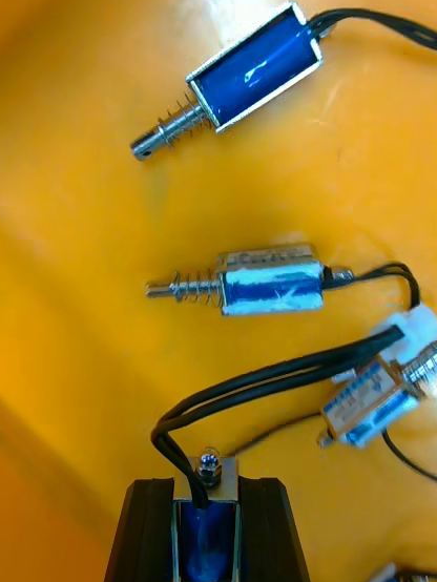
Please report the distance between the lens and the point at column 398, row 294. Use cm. 13.5 cm
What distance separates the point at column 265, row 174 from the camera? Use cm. 12.1 cm
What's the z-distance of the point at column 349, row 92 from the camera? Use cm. 11.2 cm
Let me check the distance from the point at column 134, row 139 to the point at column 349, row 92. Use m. 0.060 m
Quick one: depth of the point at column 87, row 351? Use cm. 14.5 cm
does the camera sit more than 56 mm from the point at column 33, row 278 Yes
